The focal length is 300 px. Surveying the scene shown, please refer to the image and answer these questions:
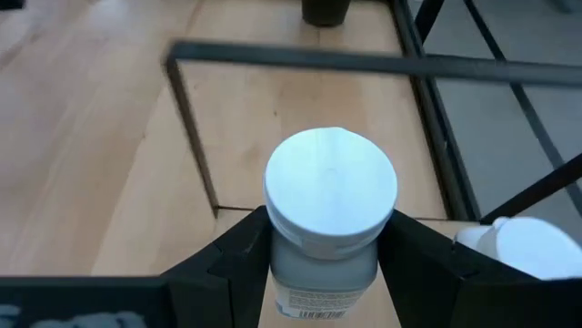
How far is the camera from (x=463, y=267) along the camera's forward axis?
6.2 cm

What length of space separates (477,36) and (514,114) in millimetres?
701

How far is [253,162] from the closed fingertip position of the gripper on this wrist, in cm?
19.1

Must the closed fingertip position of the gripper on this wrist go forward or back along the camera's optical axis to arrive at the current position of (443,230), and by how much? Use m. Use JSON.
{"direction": "forward", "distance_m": 0.104}

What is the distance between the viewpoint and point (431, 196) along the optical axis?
282mm

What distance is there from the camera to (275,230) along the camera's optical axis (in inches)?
3.64

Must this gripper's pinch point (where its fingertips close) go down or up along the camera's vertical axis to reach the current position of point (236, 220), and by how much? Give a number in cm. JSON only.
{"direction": "down", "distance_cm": 2.0}

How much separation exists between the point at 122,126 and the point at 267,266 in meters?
0.28

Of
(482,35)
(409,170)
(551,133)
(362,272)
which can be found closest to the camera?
(362,272)

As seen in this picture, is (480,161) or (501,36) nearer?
(480,161)

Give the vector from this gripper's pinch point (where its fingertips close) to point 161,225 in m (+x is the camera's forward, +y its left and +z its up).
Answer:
(0.143, 0.123, -0.032)

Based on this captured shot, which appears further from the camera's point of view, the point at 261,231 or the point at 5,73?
the point at 5,73

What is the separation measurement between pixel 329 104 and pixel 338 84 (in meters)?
0.04

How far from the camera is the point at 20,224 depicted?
0.25 metres

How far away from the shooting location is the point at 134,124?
0.31 m

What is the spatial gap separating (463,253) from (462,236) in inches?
3.88

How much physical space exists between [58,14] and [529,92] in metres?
2.07

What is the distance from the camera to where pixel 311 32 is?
0.42 metres

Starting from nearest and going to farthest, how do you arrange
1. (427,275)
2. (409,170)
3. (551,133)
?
(427,275) → (409,170) → (551,133)

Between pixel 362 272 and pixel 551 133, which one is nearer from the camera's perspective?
pixel 362 272

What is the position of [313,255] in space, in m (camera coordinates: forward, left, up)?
(0.084, -0.006, -0.025)

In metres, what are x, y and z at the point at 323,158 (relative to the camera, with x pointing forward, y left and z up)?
(0.087, -0.009, 0.002)

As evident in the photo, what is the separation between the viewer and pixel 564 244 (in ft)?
0.41

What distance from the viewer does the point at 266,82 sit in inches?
14.10

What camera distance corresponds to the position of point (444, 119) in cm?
31.2

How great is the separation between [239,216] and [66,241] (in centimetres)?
15.2

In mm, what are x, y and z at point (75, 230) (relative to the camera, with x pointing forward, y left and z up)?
(246, 182, -53)
